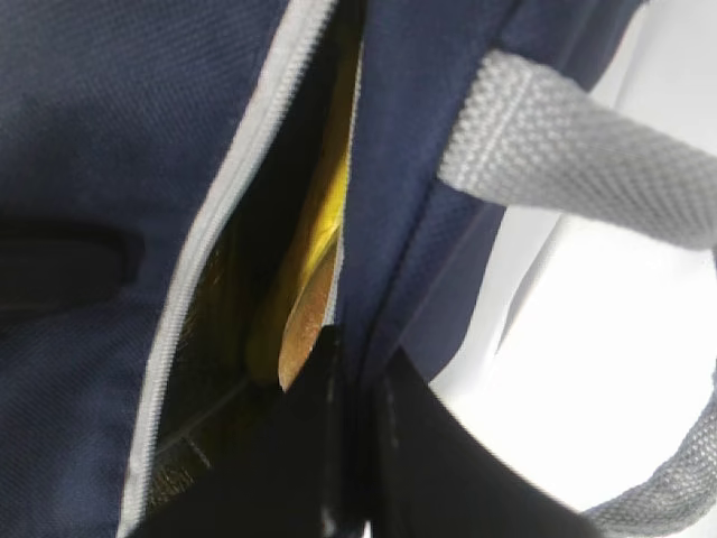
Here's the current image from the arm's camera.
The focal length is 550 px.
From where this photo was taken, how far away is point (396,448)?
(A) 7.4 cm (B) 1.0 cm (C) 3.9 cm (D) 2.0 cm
(A) 7.4 cm
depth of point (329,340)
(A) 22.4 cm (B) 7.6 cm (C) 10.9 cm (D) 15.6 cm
(C) 10.9 cm
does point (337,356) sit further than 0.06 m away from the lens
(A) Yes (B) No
(A) Yes
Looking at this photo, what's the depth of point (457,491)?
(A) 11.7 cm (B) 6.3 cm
(B) 6.3 cm
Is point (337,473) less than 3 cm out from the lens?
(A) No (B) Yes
(A) No
